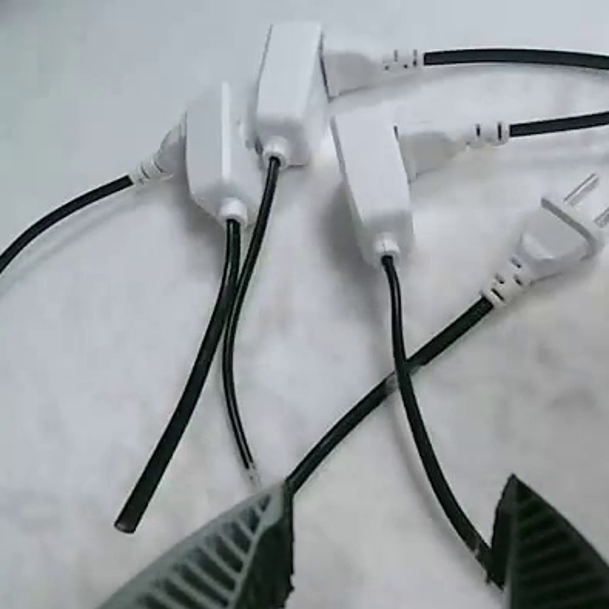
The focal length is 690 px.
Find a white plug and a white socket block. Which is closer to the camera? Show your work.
White plug: pixel (372, 168), depth: about 22.5 cm
White socket block: pixel (290, 108), depth: about 24.9 cm
Compare the depths: 22.5 < 24.9
Closer: white plug
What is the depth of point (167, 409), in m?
0.249
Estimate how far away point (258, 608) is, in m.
0.102
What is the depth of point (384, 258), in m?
0.225
